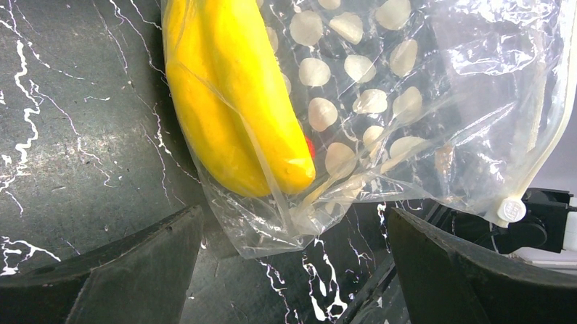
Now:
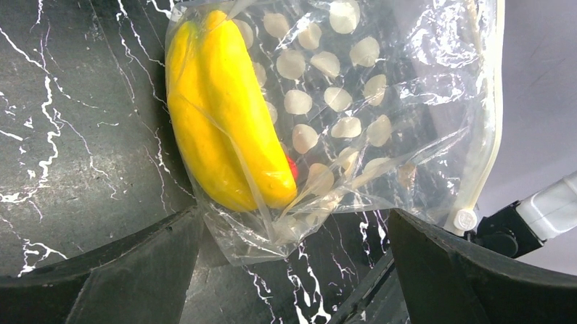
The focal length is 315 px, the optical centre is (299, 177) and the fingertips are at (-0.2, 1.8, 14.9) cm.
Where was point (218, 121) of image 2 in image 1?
[226, 95]
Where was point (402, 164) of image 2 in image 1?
[439, 145]
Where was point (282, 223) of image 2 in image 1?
[301, 214]
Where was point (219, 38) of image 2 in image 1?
out of view
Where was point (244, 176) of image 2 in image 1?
[257, 160]
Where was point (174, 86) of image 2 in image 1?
[173, 53]
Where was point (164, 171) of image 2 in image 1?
[165, 153]
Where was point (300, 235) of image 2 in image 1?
[321, 227]
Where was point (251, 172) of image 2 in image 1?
[265, 155]
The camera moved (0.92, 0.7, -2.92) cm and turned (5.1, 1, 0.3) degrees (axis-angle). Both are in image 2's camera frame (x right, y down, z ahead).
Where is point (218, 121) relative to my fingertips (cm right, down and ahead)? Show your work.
In image 1: (226, 95)
Lens distortion: small
With the camera's turn undone = (226, 95) rotated by (-5.1, -1, -0.3) degrees = (221, 124)
Shift in x = 221 - 218 = 3 px, too small to triangulate
Depth ~ 20.4 cm
Right of the camera = (x - centre x) * depth / focal length = (218 - 299) * 20.4 / 315 = -5.2 cm
Down from the camera = (y - centre y) * depth / focal length = (121 - 177) * 20.4 / 315 = -3.6 cm
Offset = (right, down, depth) - fingertips = (-5.2, -3.6, 20.4) - (-0.2, 1.8, 14.9) = (-5.0, -5.4, 5.5) cm
Would the fingertips close on that exact spot? no
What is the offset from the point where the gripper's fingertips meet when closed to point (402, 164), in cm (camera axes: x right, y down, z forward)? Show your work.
In image 1: (439, 145)
Lens distortion: small
With the camera's turn undone = (439, 145) rotated by (-5.1, -1, -0.3) degrees = (432, 173)
Shift in x = 432 - 402 = 30 px
Pixels from centre = 432 - 299 = 133 px
Depth = (focal length * move right - pixels from centre * move ahead) / shift = (315 * 0.92 - 133 * (-2.92)) / 30 = (289.8 - (-388.36)) / 30 = 678.16 / 30 = 22.6 cm
Right of the camera = (x - centre x) * depth / focal length = (402 - 299) * 22.6 / 315 = 7.4 cm
Down from the camera = (y - centre y) * depth / focal length = (164 - 177) * 22.6 / 315 = -0.9 cm
Offset = (right, down, depth) - fingertips = (7.4, -0.9, 22.6) - (-0.2, 1.8, 14.9) = (7.6, -2.7, 7.7) cm
Would the fingertips close on that exact spot? no
